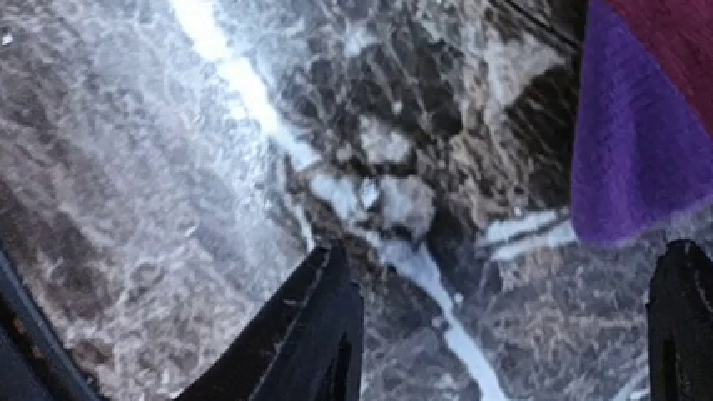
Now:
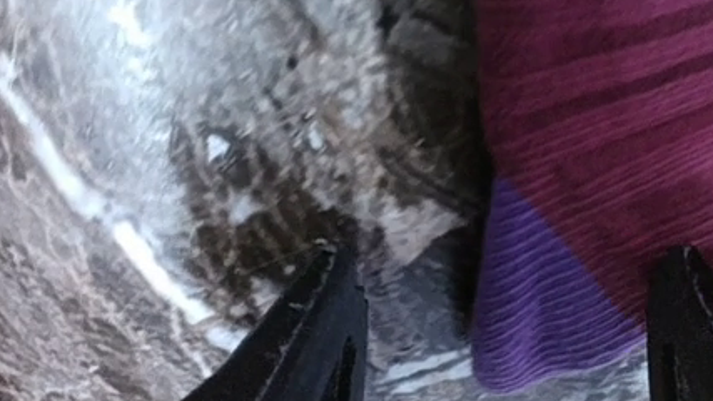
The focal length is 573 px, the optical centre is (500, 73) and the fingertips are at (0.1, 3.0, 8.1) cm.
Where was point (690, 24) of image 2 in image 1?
out of view
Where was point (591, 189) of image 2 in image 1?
[677, 5]
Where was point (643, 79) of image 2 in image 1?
out of view
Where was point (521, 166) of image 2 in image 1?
out of view
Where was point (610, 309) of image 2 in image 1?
[704, 136]
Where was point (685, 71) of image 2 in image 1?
out of view
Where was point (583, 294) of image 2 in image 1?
[676, 116]
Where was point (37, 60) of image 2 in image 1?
out of view
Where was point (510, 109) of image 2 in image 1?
out of view
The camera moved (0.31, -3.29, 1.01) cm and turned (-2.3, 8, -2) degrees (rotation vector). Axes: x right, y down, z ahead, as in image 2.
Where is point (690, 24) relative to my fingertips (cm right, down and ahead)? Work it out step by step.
In image 1: out of view, so can't triangulate
Depth: about 8.1 cm
Right of the camera = (x - centre x) * depth / focal length = (690 - 500) * 8.1 / 573 = 2.7 cm
Down from the camera = (y - centre y) * depth / focal length = (24 - 73) * 8.1 / 573 = -0.7 cm
Offset = (right, down, depth) - fingertips = (2.7, -0.7, 8.1) - (0.1, 3.0, 8.1) = (2.6, -3.7, 0.0) cm
Between the fingers? no
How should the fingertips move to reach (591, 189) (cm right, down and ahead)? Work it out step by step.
In image 1: (677, 5)
Lens distortion: small
With the camera's turn undone = (677, 5) rotated by (2.3, -8, 2) degrees = (596, -11)
Shift in y = -11 - 189 = -200 px
Pixels from centre = -11 - 73 = -84 px
Depth = (focal length * move down - pixels from centre * move ahead) / shift = (573 * (-3.29) - (-84) * 1.01) / (-200) = (-1885.17 - (-84.84)) / (-200) = -1800.33 / (-200) = 9.0 cm
Right of the camera = (x - centre x) * depth / focal length = (591 - 500) * 9.0 / 573 = 1.4 cm
Down from the camera = (y - centre y) * depth / focal length = (189 - 73) * 9.0 / 573 = 1.8 cm
Offset = (right, down, depth) - fingertips = (1.4, 1.8, 9.0) - (0.1, 3.0, 8.1) = (1.3, -1.2, 0.9) cm
Between the fingers? maybe
